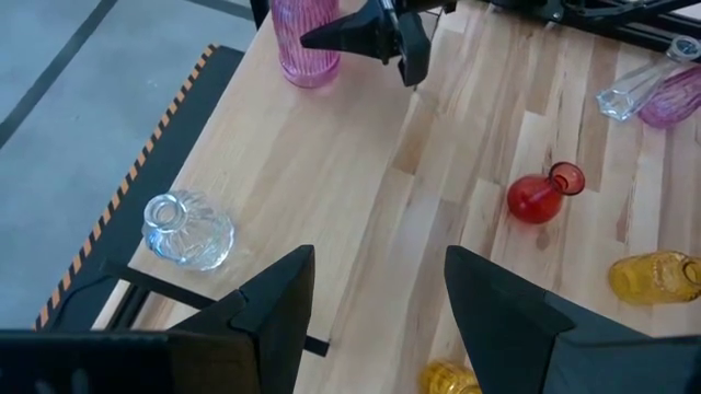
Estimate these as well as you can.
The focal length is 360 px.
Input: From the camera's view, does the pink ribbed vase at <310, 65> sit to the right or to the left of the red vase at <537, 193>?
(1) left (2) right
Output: 1
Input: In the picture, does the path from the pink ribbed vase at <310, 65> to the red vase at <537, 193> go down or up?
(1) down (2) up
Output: 1
